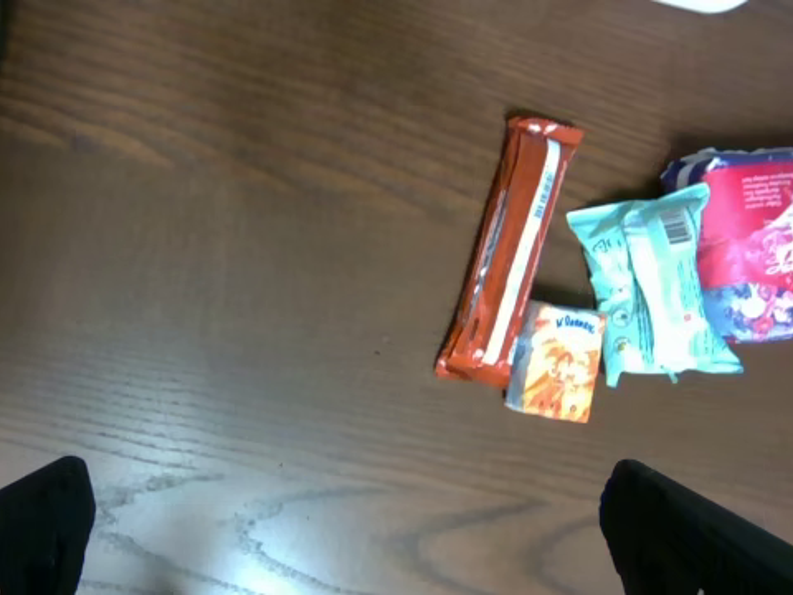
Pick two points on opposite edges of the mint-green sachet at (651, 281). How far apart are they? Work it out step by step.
Physical size ≈ 11.7 cm
Opposite edges: (637, 200), (668, 374)
Size in pixels = sqrt((668 - 637)^2 + (374 - 200)^2) = 177 px
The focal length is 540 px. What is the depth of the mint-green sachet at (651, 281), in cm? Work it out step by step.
Depth = focal length * physical size / size in pixels = 540 * 11.7 / 177 = 35.7 cm
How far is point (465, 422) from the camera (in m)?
0.367
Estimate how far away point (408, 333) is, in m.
0.355
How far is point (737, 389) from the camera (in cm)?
40.8
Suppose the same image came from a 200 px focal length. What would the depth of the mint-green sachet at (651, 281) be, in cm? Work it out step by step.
Depth = focal length * physical size / size in pixels = 200 * 11.7 / 177 = 13.2 cm
